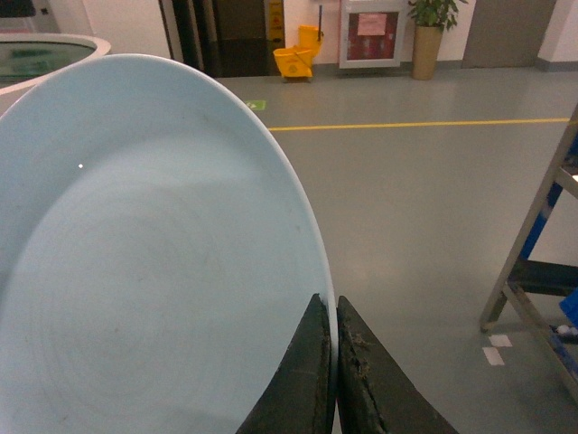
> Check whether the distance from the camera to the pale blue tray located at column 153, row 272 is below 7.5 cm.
No.
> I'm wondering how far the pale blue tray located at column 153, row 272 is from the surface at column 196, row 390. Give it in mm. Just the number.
43
